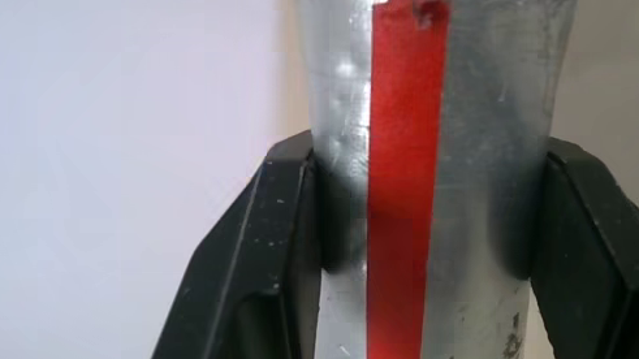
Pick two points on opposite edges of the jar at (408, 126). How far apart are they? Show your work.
Actual span ≈ 3.6 cm
Edges: (311, 126), (549, 126)
Span in the image = 549 − 311 = 238 px
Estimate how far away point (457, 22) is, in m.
0.064
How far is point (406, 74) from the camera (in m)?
0.066
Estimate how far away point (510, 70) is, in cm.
6.7
